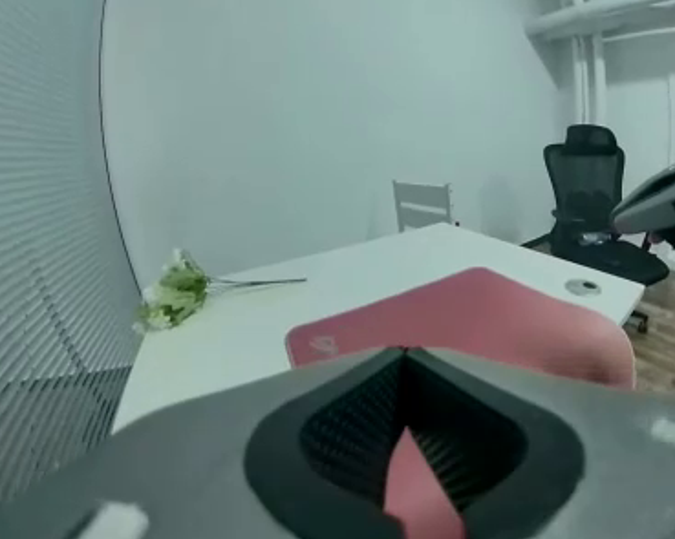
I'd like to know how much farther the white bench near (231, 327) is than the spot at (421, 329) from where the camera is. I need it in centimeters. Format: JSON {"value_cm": 7.6}
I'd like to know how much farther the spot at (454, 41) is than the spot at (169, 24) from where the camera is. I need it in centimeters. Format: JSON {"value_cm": 43.0}
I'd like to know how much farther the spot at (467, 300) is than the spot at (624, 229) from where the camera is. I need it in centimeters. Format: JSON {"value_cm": 24.1}
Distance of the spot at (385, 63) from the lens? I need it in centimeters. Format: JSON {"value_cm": 118.8}
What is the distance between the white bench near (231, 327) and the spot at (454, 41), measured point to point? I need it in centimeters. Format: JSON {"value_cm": 191.1}
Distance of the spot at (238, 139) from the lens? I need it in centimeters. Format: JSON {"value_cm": 110.8}
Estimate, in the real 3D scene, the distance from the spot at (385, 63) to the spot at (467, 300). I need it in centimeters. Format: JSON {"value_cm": 138.1}
